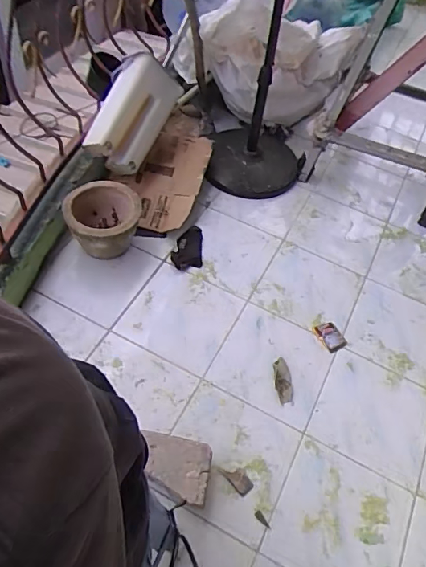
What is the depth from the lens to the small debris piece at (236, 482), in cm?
109.4
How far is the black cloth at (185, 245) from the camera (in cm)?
150.8
